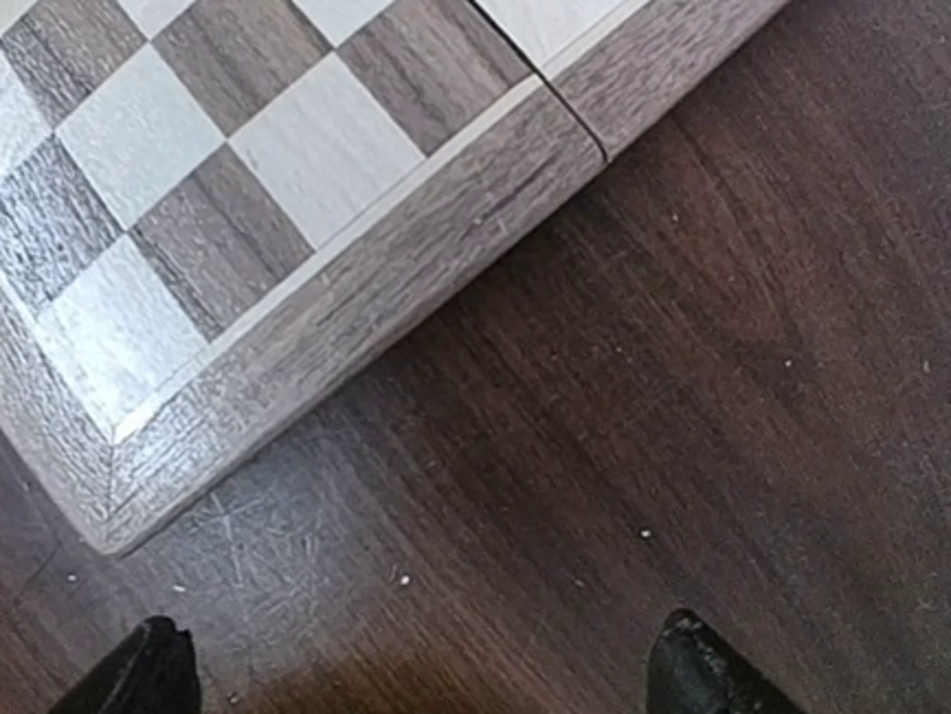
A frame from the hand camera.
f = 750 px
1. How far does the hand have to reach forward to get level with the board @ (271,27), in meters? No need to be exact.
About 0.10 m along the axis.
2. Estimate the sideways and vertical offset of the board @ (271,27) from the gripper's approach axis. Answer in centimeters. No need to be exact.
It's 3 cm left and 7 cm up.
